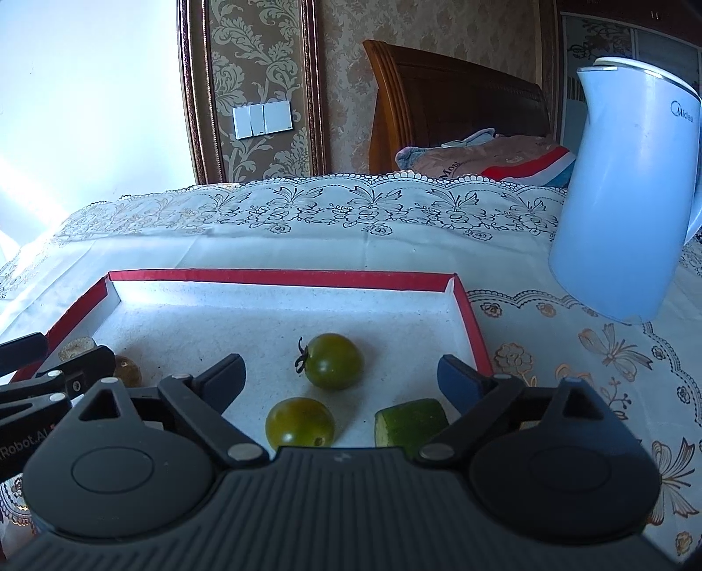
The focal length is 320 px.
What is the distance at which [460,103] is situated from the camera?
3.986 feet

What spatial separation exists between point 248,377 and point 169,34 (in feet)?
2.750

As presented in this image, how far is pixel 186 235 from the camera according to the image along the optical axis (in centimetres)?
38.2

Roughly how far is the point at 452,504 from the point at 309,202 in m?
0.444

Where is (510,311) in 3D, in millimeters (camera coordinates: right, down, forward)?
(136, 27, 241)

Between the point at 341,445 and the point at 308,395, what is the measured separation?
39mm

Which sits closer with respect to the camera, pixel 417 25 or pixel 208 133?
pixel 208 133

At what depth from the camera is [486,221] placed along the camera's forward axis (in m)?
0.392

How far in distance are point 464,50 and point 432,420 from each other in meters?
1.738

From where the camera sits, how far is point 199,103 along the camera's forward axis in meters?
0.676

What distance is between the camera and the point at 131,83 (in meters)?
0.580

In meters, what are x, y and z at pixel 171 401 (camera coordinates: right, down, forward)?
(-0.044, 0.031, 0.070)

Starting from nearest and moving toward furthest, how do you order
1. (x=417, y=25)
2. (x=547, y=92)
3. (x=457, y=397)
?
1. (x=457, y=397)
2. (x=417, y=25)
3. (x=547, y=92)

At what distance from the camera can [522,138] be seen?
1.390 metres

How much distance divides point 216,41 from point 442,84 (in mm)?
901

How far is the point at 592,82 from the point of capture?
0.578ft

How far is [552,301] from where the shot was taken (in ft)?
0.808

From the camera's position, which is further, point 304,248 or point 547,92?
point 547,92

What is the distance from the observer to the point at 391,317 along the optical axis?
0.239m

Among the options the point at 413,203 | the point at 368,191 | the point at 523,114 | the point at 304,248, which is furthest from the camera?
the point at 523,114

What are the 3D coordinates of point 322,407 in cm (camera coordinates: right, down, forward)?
(-1.0, 6.4, 15.2)

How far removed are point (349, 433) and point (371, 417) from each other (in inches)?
0.64
